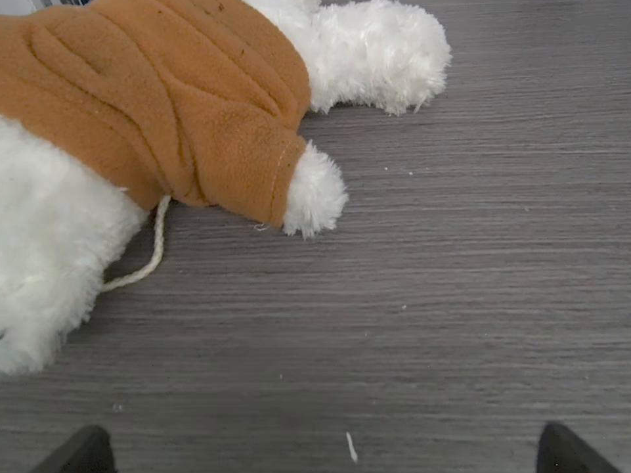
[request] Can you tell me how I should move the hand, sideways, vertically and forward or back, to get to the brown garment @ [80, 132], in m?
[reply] left by 0.094, up by 0.032, forward by 0.110
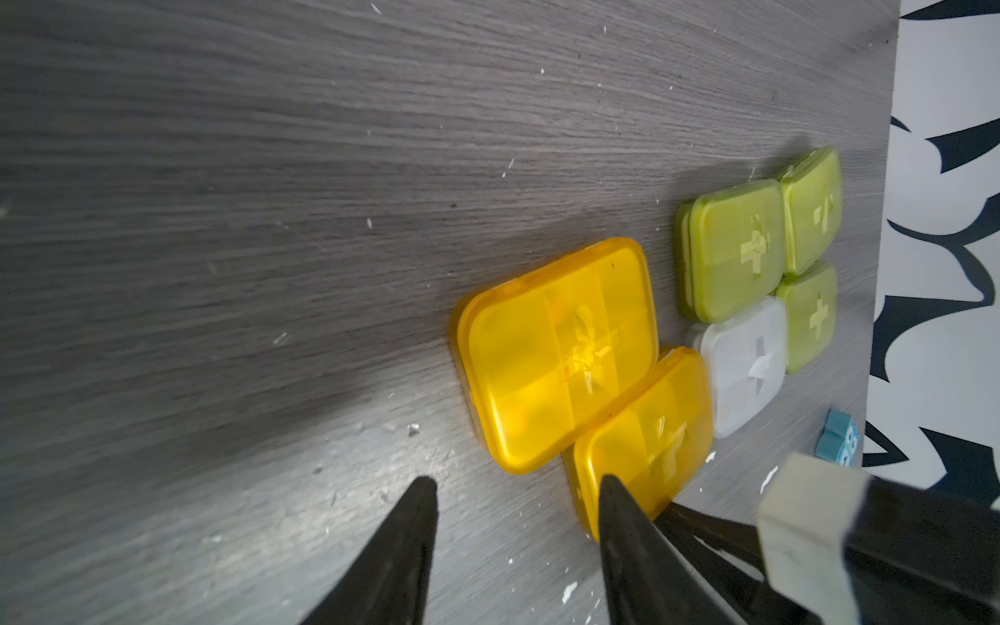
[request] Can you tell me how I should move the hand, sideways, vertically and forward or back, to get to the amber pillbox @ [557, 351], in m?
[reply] right by 0.019, up by 0.010, forward by 0.051
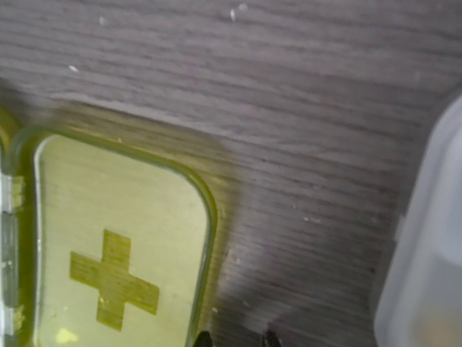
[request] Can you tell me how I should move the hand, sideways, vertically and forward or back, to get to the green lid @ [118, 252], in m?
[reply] left by 0.047, up by 0.020, forward by 0.019
